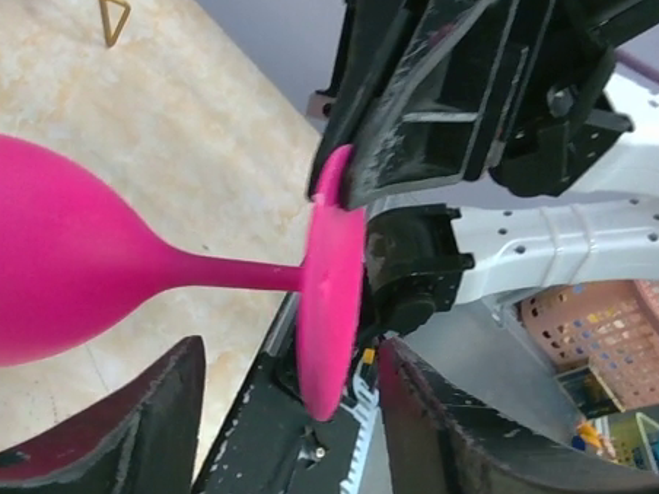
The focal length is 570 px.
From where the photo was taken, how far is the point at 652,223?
17.57 inches

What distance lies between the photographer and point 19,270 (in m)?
0.149

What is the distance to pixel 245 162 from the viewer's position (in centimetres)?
57.2

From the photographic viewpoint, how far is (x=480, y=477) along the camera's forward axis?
66 millimetres

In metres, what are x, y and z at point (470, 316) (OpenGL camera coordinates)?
(0.184, -0.093, -0.760)

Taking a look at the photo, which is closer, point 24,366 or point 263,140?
point 24,366

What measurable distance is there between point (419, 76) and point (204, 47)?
0.509 metres

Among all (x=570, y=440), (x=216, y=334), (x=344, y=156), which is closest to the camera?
(x=344, y=156)

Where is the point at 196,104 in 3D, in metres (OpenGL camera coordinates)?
(-0.131, 0.140, -0.559)

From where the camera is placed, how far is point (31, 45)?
0.442 metres

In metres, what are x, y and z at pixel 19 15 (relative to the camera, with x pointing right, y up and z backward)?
(-0.249, 0.187, -0.448)

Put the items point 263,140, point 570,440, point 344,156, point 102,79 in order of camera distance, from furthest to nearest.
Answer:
point 570,440 → point 263,140 → point 102,79 → point 344,156

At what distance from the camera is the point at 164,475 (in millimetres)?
95

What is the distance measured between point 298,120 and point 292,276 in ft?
1.815

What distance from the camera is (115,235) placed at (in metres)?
0.161

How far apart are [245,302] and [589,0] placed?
0.323 meters

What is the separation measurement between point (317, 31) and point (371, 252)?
0.353m

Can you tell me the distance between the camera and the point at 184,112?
53.9 centimetres

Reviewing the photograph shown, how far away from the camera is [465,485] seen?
0.071m

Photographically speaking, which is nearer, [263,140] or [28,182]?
[28,182]

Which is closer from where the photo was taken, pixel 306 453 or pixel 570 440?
pixel 306 453

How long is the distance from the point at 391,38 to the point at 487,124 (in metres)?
0.057

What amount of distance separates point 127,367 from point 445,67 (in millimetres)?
279
